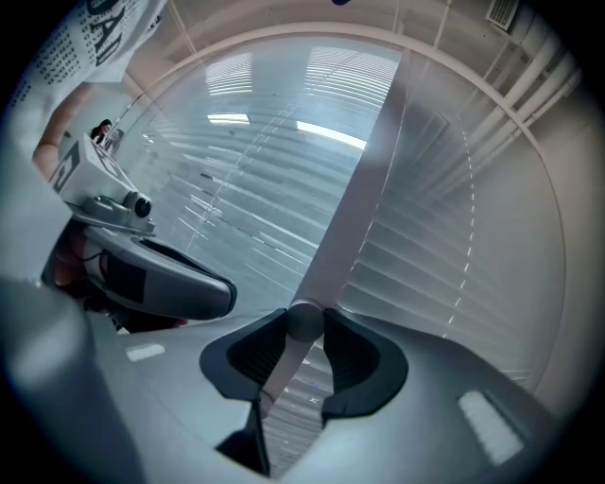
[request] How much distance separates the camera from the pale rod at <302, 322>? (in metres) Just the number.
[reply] 0.097
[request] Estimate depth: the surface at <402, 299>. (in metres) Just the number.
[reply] 0.123
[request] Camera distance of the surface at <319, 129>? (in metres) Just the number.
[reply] 0.191
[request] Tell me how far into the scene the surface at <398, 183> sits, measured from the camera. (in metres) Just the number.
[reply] 0.146
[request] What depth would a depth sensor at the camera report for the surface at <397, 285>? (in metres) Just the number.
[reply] 0.125
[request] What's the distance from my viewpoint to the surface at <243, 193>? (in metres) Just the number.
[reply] 0.180
